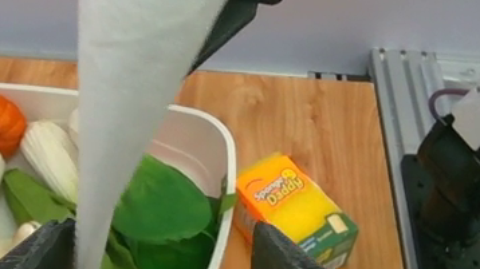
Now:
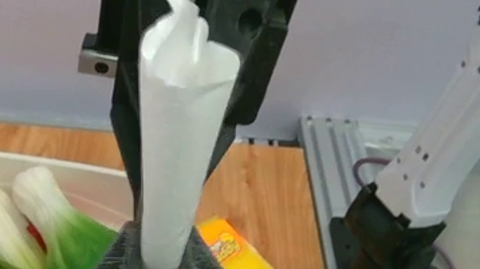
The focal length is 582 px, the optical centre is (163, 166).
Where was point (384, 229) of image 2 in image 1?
[460, 164]
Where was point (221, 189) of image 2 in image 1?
[284, 125]
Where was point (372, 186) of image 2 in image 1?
[448, 118]
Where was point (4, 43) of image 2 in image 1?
out of view
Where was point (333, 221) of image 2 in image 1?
[404, 159]
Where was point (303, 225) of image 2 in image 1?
[372, 163]
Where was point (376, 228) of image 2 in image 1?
[451, 163]
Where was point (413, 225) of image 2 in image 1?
out of view
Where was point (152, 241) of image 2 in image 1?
moved
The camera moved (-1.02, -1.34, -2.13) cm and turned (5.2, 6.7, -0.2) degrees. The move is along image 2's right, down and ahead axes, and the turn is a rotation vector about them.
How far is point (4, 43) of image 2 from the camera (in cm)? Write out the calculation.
Same point in image 1: out of view, so can't triangulate
Depth ≈ 84.6 cm
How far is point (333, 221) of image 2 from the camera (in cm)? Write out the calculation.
Same point in image 1: (404, 159)
Lens distortion: small
With the camera's turn undone = (404, 159) rotated by (-5.2, -6.7, 0.2) degrees = (328, 212)
Shift in y = 212 - 221 = -9 px, too small to triangulate
Depth ≈ 74.3 cm
